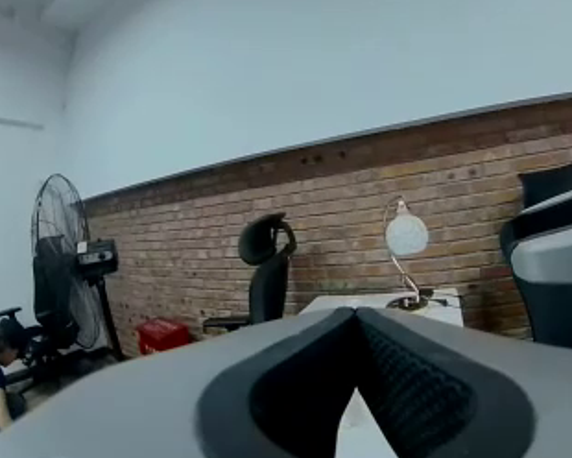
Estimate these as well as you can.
Q: Order the spot at pixel (482, 34) and the spot at pixel (340, 181) by distance to the camera: which is closest?
A: The spot at pixel (482, 34)
Q: Is the spot at pixel (347, 189) farther from the camera than the spot at pixel (109, 143), or is it the other way around?
A: The spot at pixel (109, 143)
Q: If I'm looking through this camera, how far away is the spot at pixel (489, 207)? Roughly is fine.
A: Around 89 cm
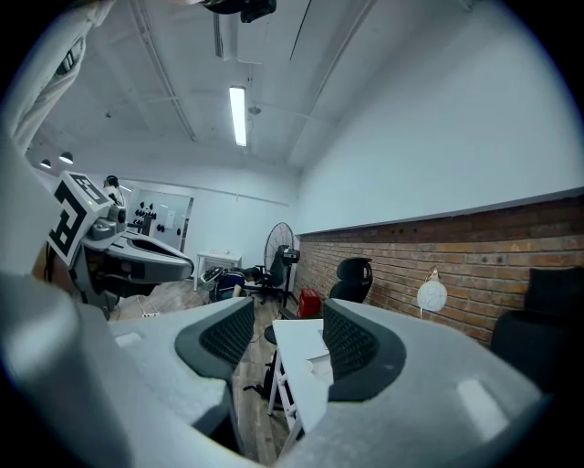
Q: Order the spot at pixel (367, 195) and the spot at pixel (303, 256) by distance to the camera: which is closest?
A: The spot at pixel (367, 195)
Q: Is the spot at pixel (391, 250) farther from the camera than the spot at pixel (339, 261), or is it the other way around?
A: The spot at pixel (339, 261)
Q: If I'm looking through this camera, how far away is the spot at pixel (353, 191)? Roughly is fine.
A: Around 129 cm
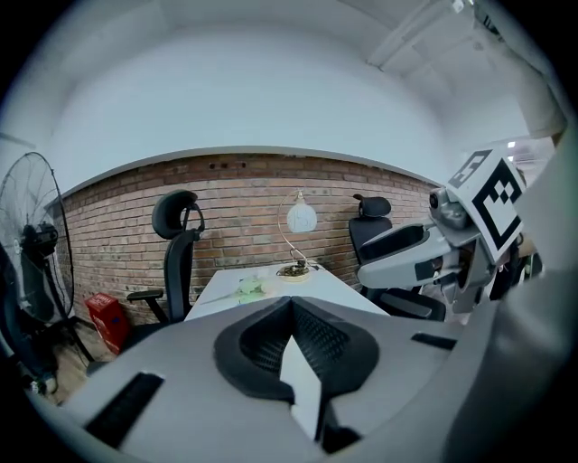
Q: Order the spot at pixel (241, 265) and the spot at pixel (297, 282) by distance to the camera: which is closest?
A: The spot at pixel (297, 282)
Q: Is the spot at pixel (391, 167) farther from the camera than the spot at pixel (377, 279), or is it the other way around?
A: The spot at pixel (391, 167)
Q: If I'm looking through this camera, how far away is the spot at pixel (408, 250)? Roughly is fine.
A: Around 10 cm
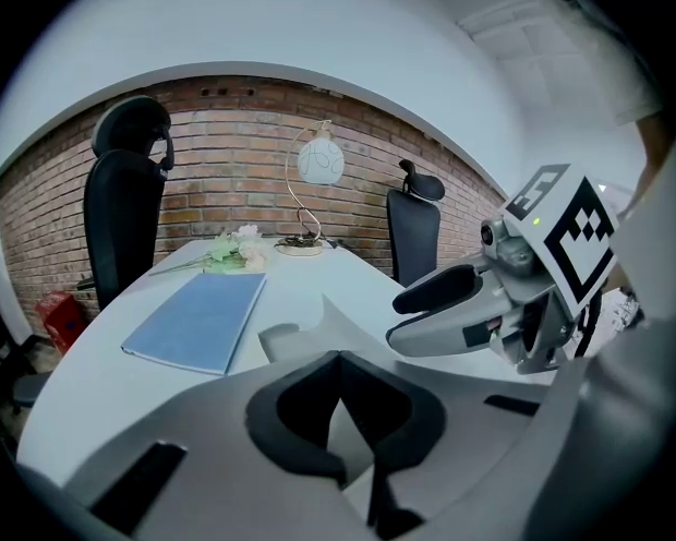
Q: Order the spot at pixel (231, 256) and the spot at pixel (200, 168) by distance to the camera: which is closest?
A: The spot at pixel (231, 256)
Q: Is the spot at pixel (462, 157) farther from the camera than the spot at pixel (276, 168), or is it the other way around?
A: The spot at pixel (462, 157)
Q: If I'm looking through this camera, how far away is the spot at pixel (216, 154)? Roughly is fine.
A: Around 48 cm
